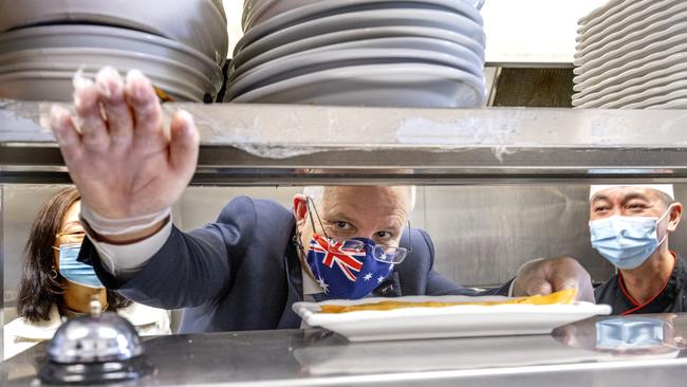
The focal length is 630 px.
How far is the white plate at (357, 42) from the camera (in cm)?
72.4
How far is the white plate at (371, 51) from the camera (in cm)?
72.1
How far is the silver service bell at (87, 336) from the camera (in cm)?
63.7
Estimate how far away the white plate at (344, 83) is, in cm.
73.4
